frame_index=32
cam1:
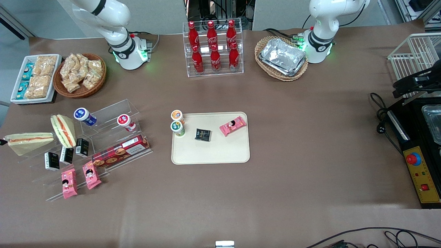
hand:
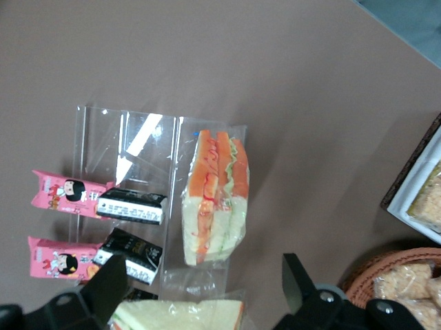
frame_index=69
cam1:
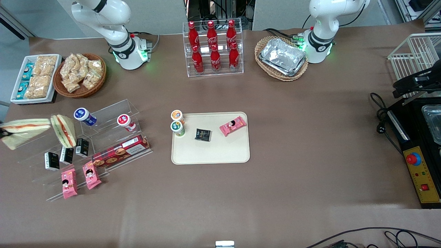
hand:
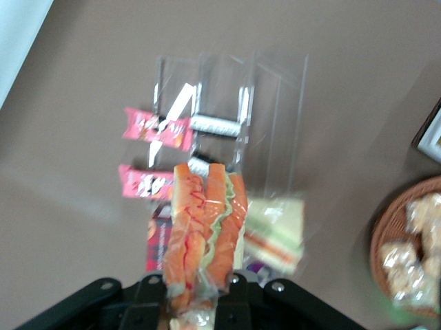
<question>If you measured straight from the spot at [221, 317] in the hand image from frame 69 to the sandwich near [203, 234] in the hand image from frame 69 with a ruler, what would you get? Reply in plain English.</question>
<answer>distance from the spot at [221, 317] in the hand image from frame 69 to the sandwich near [203, 234] in the hand image from frame 69 is roughly 0.055 m</answer>
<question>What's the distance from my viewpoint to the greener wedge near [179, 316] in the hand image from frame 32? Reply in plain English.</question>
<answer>The camera sees the greener wedge near [179, 316] in the hand image from frame 32 at a depth of 0.284 m.</answer>
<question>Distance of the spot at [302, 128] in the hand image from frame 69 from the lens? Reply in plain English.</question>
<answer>From the lens, the spot at [302, 128] in the hand image from frame 69 is about 0.533 m away.</answer>
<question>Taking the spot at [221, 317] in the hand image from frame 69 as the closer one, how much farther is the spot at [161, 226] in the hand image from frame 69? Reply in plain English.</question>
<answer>The depth of the spot at [161, 226] in the hand image from frame 69 exceeds that of the spot at [221, 317] in the hand image from frame 69 by 0.364 m.</answer>
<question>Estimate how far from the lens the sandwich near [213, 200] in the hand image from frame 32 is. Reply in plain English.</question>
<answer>The camera sees the sandwich near [213, 200] in the hand image from frame 32 at a depth of 0.202 m.</answer>
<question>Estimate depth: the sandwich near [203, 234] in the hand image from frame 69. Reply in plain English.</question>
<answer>The image puts the sandwich near [203, 234] in the hand image from frame 69 at a depth of 0.132 m.</answer>
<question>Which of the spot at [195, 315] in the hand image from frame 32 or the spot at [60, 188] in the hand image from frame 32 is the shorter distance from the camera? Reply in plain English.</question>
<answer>Of the spot at [195, 315] in the hand image from frame 32 and the spot at [60, 188] in the hand image from frame 32, nearest the camera position is the spot at [195, 315] in the hand image from frame 32.</answer>
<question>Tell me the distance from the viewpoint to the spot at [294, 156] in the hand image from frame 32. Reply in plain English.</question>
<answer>Seen from the camera, the spot at [294, 156] in the hand image from frame 32 lies at a depth of 0.454 m.</answer>
